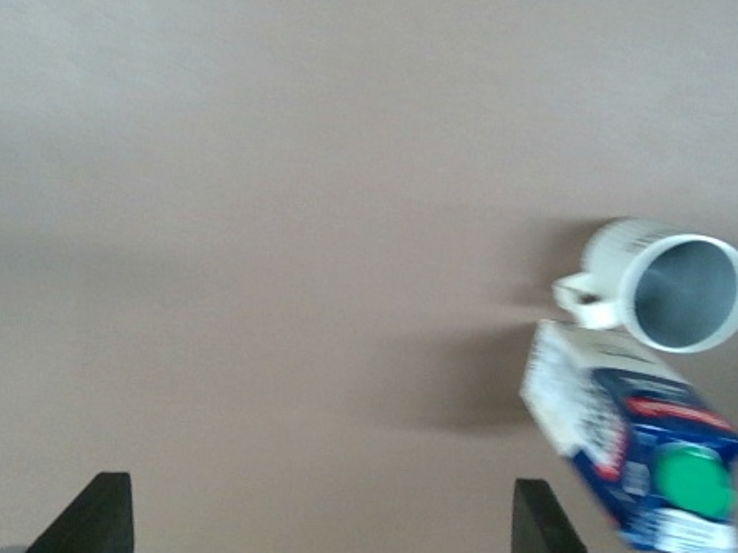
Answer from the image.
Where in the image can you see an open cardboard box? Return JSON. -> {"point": null}
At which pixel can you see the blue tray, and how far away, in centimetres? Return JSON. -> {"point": null, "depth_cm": null}
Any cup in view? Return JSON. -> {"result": true}
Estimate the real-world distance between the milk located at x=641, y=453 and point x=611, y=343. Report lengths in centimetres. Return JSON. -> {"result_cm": 13.9}
